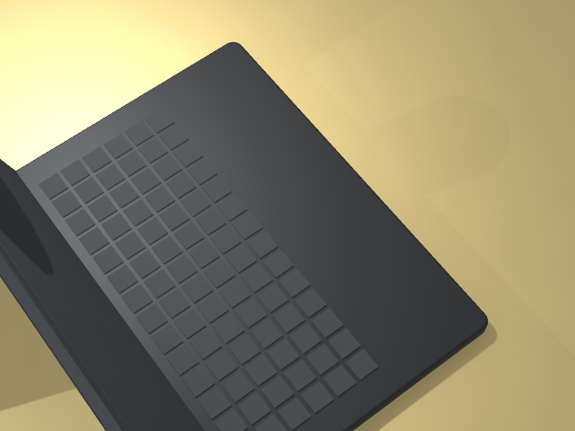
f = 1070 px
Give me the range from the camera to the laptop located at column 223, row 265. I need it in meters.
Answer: 0.759
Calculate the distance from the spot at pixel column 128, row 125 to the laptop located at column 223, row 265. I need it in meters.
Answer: 0.142
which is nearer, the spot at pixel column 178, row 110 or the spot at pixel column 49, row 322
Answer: spot at pixel column 49, row 322
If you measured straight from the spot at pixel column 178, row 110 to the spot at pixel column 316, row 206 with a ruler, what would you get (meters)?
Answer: 0.136
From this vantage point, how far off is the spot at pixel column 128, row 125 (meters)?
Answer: 0.817
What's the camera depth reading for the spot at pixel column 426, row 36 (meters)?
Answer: 0.866
